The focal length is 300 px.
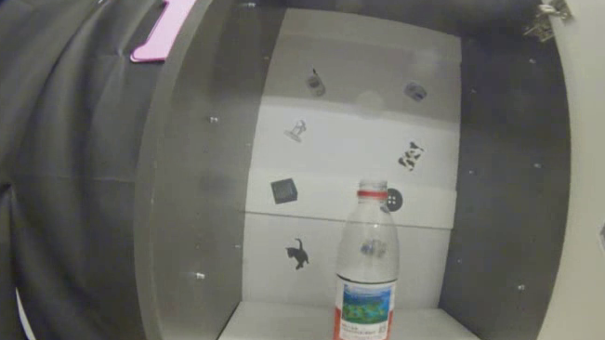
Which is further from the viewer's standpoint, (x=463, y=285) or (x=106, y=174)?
(x=106, y=174)

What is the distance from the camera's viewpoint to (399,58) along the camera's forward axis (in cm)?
48.3

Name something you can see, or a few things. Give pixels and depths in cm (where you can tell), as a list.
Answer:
- bottle (365,289): 25.5 cm
- cabinet (200,177)

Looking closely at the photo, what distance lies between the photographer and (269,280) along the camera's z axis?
0.427 m

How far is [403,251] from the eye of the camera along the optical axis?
0.429m

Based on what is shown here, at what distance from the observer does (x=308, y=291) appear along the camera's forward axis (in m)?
0.423

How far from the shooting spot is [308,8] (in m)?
0.496

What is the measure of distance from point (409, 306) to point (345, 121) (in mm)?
360

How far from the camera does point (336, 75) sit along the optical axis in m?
0.475

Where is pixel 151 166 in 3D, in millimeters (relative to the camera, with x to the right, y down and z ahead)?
(-102, -6, 182)

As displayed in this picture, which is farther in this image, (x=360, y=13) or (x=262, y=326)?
(x=360, y=13)

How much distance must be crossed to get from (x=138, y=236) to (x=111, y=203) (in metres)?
0.529

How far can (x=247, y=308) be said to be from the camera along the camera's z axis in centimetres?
40.8

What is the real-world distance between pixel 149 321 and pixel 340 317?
0.186 m

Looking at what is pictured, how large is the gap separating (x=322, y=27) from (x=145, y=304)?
53.1cm

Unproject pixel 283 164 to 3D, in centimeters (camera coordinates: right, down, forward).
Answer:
(-2.8, -0.9, 44.9)

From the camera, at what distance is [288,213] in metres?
0.438
